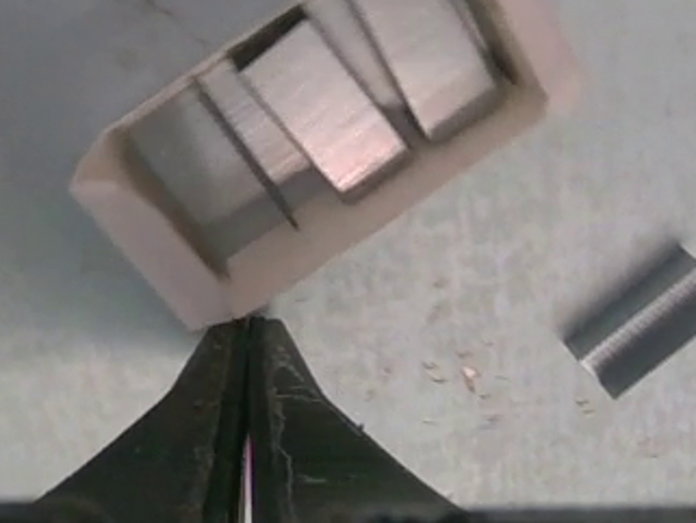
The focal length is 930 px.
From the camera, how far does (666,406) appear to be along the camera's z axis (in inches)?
7.23

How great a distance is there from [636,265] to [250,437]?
91 mm

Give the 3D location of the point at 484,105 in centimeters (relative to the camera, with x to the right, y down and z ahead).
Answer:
(2.0, -2.4, 14.2)

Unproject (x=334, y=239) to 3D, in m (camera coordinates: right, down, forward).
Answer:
(-0.002, -0.003, 0.142)

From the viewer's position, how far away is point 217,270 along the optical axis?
5.48 inches

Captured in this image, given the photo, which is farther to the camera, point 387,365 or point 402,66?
point 387,365

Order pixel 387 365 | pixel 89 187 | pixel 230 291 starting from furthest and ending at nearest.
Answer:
pixel 387 365
pixel 230 291
pixel 89 187

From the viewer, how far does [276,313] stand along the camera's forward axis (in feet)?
0.50

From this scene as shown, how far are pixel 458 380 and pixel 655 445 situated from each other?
4.7cm

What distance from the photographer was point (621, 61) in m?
0.15

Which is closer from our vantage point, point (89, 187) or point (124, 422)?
point (89, 187)

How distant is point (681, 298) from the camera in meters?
0.17

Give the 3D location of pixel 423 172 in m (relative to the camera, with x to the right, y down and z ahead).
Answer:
(0.011, -0.014, 0.142)

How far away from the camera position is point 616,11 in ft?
0.47

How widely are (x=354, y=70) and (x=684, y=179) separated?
6.1 centimetres

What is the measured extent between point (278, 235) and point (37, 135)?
1.52 inches

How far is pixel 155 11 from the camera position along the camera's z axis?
0.12 meters

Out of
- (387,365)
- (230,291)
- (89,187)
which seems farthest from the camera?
(387,365)

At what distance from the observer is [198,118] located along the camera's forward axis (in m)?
0.13

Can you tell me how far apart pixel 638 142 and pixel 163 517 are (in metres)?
0.11

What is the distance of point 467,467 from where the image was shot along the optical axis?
0.18 m

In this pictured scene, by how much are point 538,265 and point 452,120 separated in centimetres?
3.3
